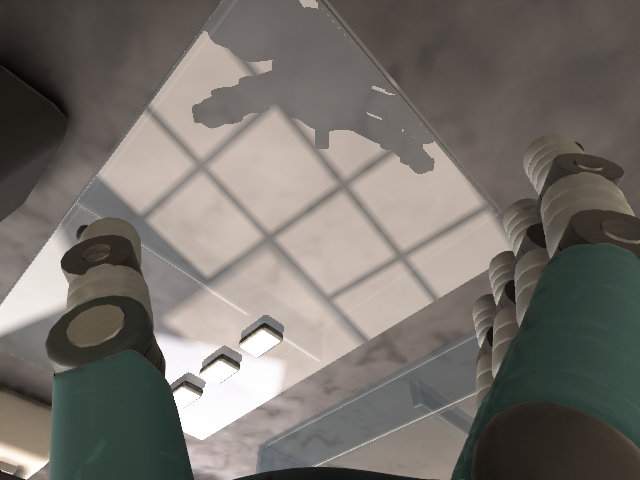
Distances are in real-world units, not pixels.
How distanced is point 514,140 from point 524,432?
0.769 ft

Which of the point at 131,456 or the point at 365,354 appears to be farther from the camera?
the point at 365,354

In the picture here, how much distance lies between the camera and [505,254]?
0.15m

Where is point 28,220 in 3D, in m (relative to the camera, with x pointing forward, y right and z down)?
(0.279, -0.211, -0.014)

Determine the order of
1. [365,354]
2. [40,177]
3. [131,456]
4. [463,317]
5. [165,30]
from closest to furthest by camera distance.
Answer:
[131,456] < [165,30] < [40,177] < [463,317] < [365,354]

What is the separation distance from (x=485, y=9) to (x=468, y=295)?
205 mm

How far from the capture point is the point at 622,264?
6.4 cm

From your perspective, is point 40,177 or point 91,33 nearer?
point 91,33

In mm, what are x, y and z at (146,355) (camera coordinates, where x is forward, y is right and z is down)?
(98, -44, 29)

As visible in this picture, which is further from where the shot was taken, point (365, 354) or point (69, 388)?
point (365, 354)

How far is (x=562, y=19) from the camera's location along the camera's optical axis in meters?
0.20

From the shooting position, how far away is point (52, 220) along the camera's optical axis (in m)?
0.28

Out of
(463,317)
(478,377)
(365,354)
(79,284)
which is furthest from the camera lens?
(365,354)

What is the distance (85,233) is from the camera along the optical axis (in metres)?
0.13

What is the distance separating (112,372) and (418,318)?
0.28m

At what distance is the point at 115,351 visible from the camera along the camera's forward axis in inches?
3.51

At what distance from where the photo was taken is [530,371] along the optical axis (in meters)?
0.05

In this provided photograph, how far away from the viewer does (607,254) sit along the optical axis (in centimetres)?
6.6

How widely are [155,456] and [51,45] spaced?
0.23 m

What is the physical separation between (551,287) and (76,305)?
0.367 ft

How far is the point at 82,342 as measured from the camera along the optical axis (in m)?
0.09

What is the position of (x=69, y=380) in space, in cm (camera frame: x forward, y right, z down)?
(8.3, -5.4, 3.0)

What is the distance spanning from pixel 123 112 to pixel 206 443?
0.40m
